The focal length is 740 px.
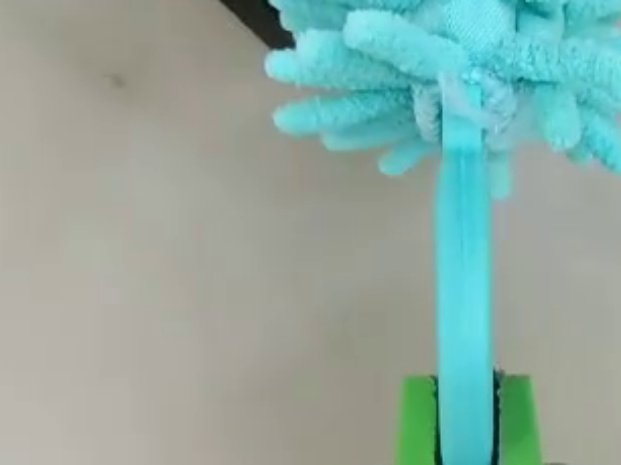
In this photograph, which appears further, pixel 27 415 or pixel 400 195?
pixel 27 415

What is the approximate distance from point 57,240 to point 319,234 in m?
0.157

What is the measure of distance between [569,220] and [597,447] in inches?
5.16

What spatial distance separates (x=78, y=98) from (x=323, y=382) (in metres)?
0.215

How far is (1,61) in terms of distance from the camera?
1.379ft

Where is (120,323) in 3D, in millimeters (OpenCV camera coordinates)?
(-111, 53, 420)

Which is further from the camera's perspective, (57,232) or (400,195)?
(57,232)

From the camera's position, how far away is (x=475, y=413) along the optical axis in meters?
0.121

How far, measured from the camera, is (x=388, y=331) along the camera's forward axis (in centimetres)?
39.5

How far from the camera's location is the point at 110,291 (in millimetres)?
419

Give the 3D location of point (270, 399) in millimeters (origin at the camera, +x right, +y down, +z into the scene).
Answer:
(-24, 93, 408)

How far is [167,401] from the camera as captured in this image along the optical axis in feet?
1.373

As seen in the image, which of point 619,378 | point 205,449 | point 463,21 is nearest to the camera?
point 463,21

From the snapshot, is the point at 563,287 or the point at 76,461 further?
the point at 76,461

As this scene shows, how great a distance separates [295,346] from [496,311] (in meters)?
0.111

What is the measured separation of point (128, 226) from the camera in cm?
41.4

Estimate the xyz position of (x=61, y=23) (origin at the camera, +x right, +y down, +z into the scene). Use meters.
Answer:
(-0.151, -0.122, 0.412)

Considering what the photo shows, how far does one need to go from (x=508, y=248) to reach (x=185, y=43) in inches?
8.28

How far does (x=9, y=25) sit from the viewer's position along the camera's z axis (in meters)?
0.418

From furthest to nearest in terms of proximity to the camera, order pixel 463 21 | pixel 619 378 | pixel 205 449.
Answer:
pixel 205 449 → pixel 619 378 → pixel 463 21

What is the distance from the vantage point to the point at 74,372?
0.427 metres

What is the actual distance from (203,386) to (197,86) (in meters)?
0.168

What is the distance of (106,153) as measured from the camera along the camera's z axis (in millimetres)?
413
